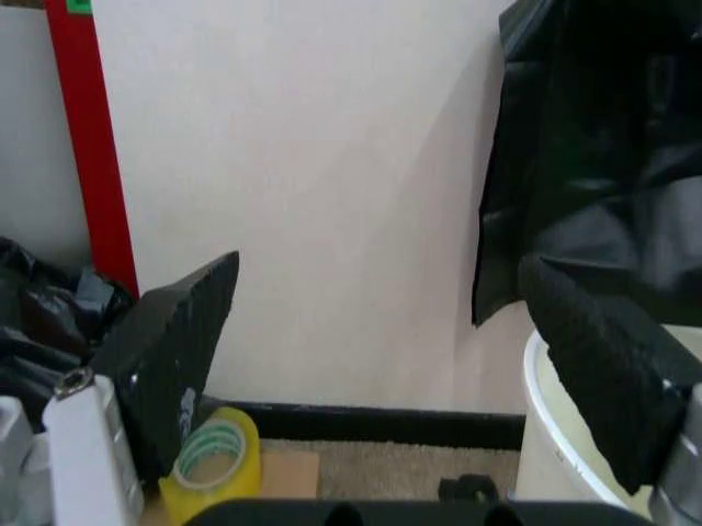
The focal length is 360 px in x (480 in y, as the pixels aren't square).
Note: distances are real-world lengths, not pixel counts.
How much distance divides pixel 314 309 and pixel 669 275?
452mm

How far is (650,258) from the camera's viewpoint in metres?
0.425

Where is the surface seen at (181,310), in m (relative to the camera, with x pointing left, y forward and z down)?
(0.043, 0.088, 0.008)

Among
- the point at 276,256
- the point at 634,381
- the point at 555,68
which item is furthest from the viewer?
the point at 276,256

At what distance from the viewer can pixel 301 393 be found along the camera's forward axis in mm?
579

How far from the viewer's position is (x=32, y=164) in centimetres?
66.1

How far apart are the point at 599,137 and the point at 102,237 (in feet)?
2.575

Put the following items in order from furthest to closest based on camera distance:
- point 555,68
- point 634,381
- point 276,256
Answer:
point 276,256 > point 555,68 > point 634,381

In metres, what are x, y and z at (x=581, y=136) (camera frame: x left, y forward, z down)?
(-0.258, 0.398, -0.112)

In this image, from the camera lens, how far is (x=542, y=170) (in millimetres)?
404

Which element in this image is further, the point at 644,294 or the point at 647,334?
the point at 644,294

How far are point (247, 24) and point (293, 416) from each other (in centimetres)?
43.6

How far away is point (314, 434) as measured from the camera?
0.592 meters

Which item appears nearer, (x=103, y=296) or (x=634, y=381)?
(x=634, y=381)

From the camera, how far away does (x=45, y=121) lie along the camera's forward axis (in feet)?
2.115

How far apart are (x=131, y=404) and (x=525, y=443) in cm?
30.3

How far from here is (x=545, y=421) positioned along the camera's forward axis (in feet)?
0.846

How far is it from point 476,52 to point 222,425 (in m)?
0.489

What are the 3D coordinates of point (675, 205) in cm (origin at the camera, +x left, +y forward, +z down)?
(-37.1, 40.9, -5.5)

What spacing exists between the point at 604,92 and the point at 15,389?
738 millimetres

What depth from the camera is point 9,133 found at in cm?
63.5

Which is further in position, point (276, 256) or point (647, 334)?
point (276, 256)

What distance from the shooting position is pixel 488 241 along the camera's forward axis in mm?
421
